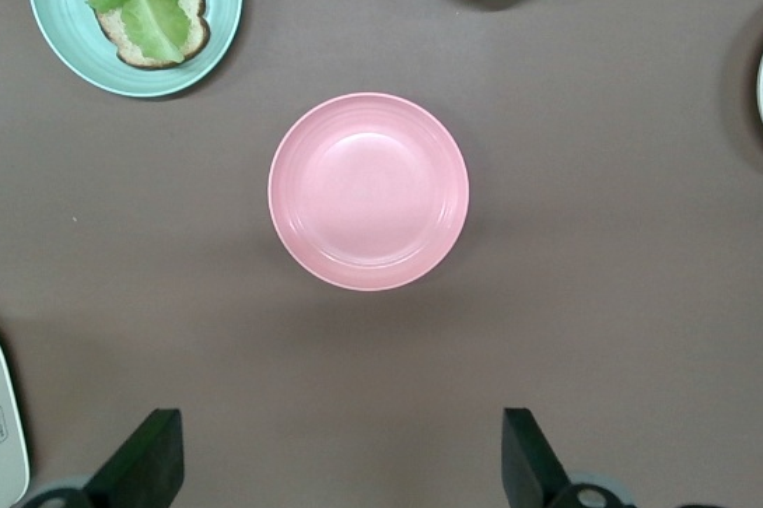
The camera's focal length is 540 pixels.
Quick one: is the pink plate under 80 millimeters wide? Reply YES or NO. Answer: NO
